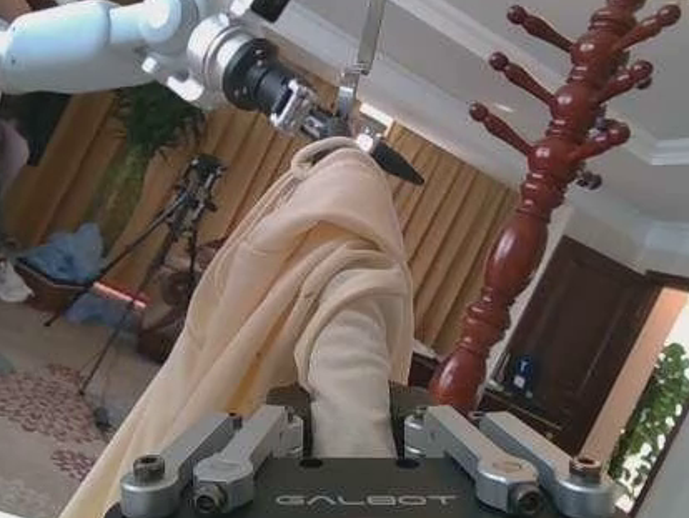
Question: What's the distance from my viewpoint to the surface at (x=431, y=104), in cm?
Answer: About 476.0 cm.

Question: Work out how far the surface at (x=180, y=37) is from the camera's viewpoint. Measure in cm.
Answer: It's roughly 61.2 cm from the lens.

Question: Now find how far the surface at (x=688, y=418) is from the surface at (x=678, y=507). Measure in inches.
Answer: Straight line: 22.3 in.

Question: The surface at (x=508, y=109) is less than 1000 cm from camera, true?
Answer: yes

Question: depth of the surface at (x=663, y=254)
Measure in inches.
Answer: Roughly 204.0 in.

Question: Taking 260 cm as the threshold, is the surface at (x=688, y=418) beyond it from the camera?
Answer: yes

